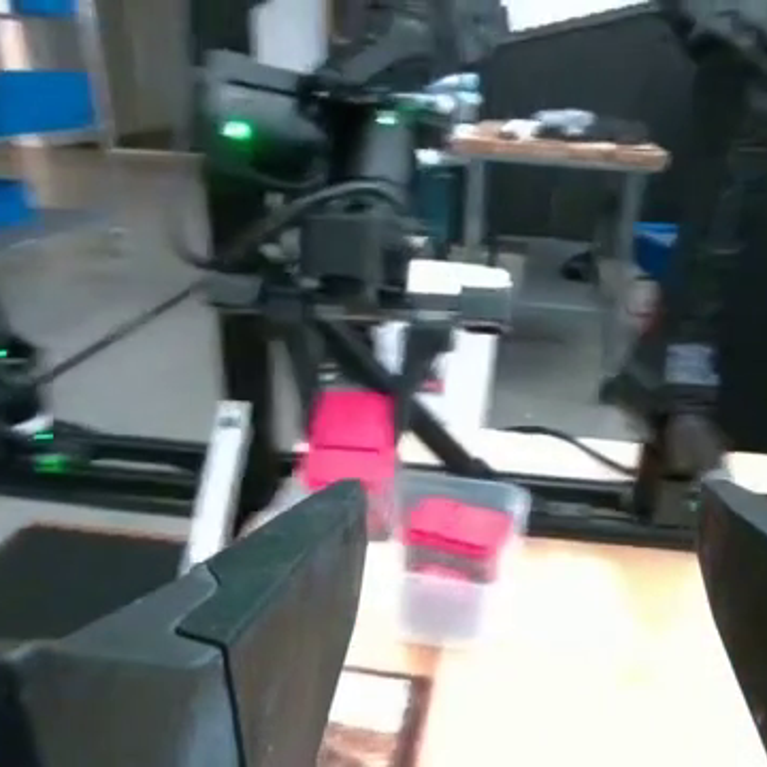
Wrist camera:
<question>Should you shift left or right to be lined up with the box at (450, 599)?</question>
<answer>left</answer>
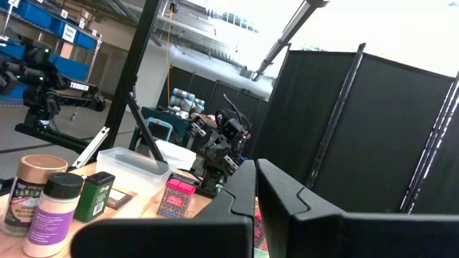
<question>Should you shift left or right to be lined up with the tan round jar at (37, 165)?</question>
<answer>left</answer>
